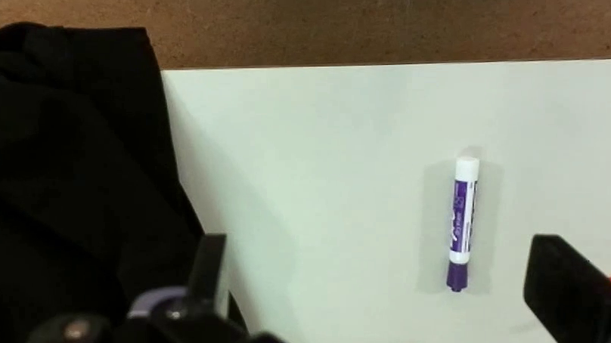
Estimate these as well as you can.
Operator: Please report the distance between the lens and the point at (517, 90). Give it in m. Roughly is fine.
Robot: 0.49
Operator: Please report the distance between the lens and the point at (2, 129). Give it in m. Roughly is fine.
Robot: 0.43
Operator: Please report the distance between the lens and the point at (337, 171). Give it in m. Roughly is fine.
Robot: 0.51
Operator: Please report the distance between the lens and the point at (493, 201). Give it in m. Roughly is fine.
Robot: 0.51
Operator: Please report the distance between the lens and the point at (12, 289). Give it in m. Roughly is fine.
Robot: 0.46
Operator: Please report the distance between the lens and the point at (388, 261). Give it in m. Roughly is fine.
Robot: 0.52
